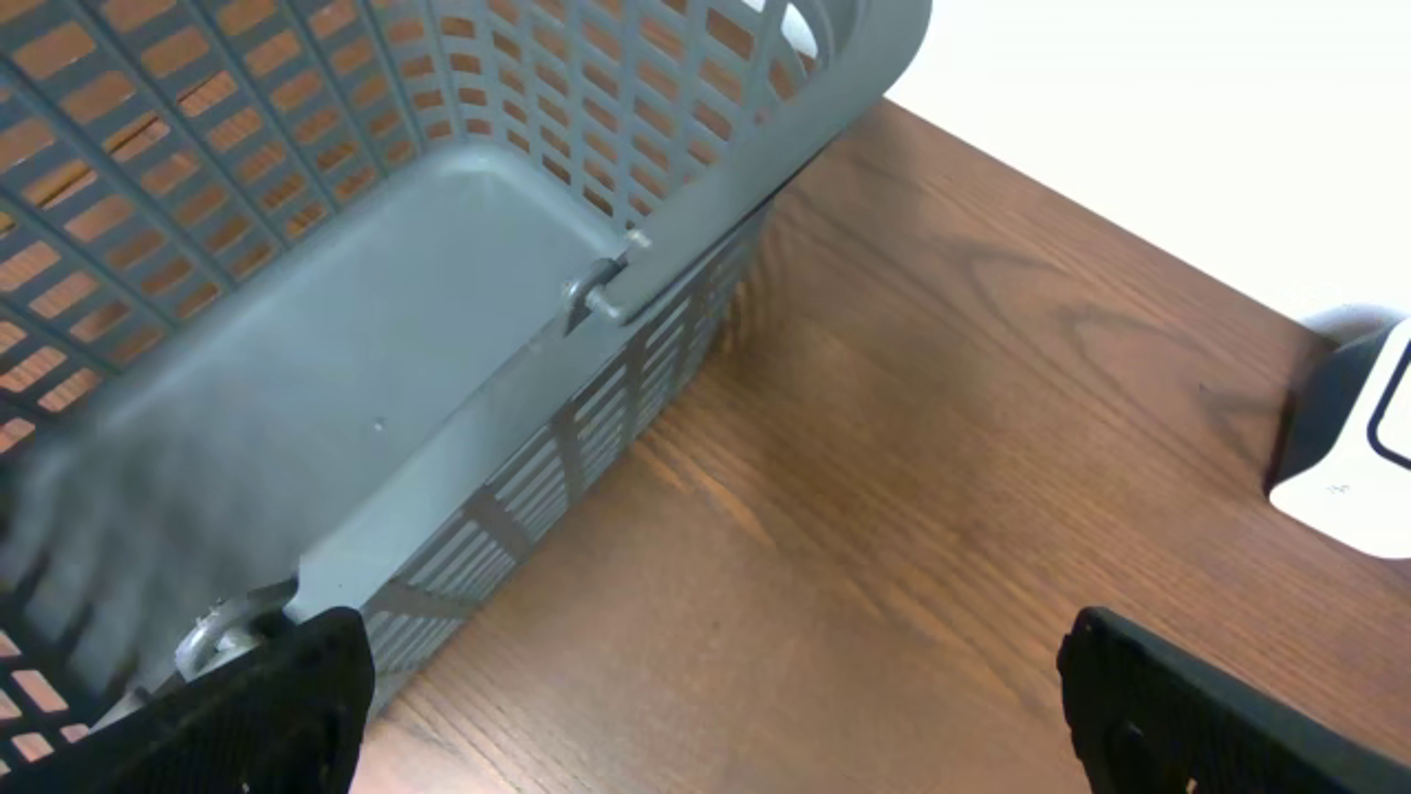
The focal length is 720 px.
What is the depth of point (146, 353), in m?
0.390
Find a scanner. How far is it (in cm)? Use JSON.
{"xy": [1350, 431], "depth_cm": 41.0}
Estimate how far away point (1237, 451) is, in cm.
47.2
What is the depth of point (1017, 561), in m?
0.432
